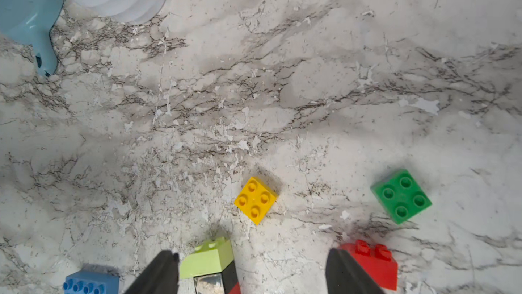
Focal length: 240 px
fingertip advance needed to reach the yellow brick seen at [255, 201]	12 centimetres
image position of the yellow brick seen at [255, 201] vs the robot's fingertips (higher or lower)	higher
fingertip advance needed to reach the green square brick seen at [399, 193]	10 centimetres
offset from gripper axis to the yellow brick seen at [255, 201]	1 centimetre right, then 8 centimetres down
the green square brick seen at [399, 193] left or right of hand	right
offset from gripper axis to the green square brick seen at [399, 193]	13 centimetres right, then 5 centimetres down
